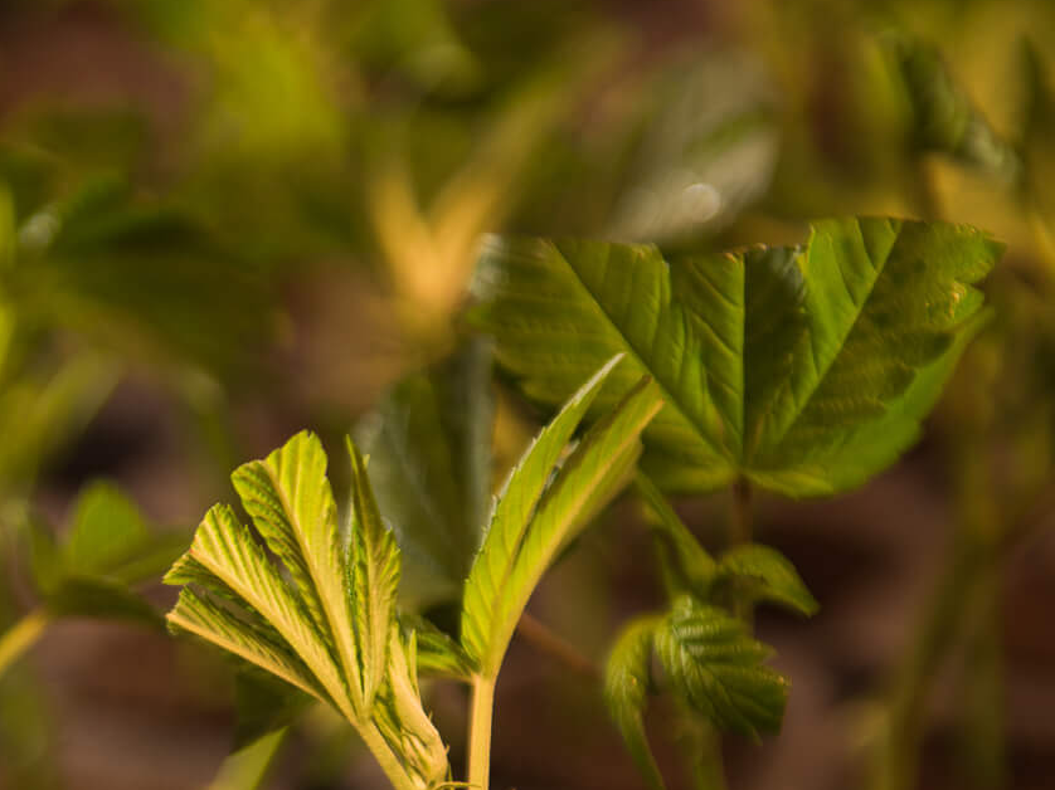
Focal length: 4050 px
camera to the serrated green leaf near (752, 344) distance pls
38.5 cm
Next: point (888, 327) or point (380, 223), which is closer to the camera?
point (888, 327)
Depth-wise, which is further back, the young plant cutting near (365, 671) or point (304, 198)?
point (304, 198)
